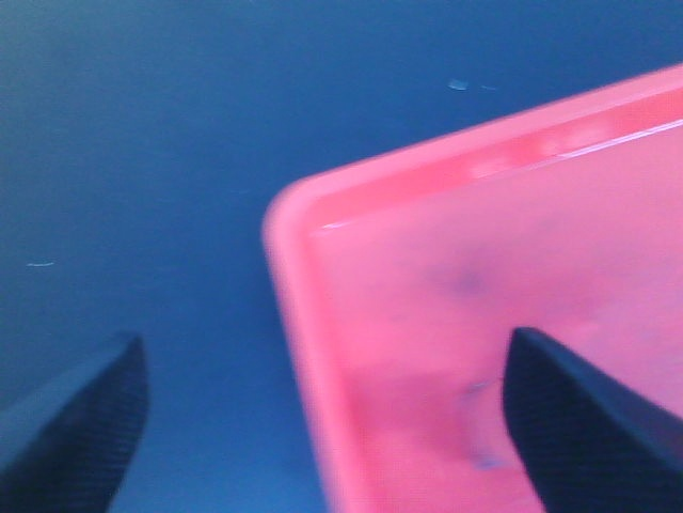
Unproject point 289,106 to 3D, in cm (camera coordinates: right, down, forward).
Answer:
(-3.1, -10.0, 41.8)

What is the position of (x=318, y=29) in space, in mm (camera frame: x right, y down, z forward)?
(-9, -170, 446)

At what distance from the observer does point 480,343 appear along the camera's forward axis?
32.1cm

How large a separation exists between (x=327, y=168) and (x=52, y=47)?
0.950 ft

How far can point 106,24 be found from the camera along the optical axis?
1.587ft

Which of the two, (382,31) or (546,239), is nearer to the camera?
(546,239)

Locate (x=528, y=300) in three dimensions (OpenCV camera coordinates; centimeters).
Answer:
(12.4, 4.3, 32.8)

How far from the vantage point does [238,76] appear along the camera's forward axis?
17.22 inches

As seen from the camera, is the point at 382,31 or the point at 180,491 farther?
the point at 382,31

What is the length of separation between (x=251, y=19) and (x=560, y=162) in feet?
0.926

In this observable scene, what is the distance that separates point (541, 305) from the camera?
1.069ft

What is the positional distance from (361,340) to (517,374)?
239 mm

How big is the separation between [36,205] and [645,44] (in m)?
0.475

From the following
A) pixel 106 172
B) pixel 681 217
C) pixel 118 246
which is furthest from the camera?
pixel 106 172

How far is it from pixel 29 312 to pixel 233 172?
0.174 meters

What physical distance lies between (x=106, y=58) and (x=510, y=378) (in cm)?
46.7

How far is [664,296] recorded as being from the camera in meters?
0.317

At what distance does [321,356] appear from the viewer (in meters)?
0.302

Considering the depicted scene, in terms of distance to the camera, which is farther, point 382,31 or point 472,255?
point 382,31

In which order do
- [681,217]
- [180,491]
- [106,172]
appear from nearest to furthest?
1. [180,491]
2. [681,217]
3. [106,172]

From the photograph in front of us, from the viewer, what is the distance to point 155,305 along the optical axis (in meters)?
0.365

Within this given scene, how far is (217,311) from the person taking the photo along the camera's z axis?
14.00 inches

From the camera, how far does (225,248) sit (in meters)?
0.374
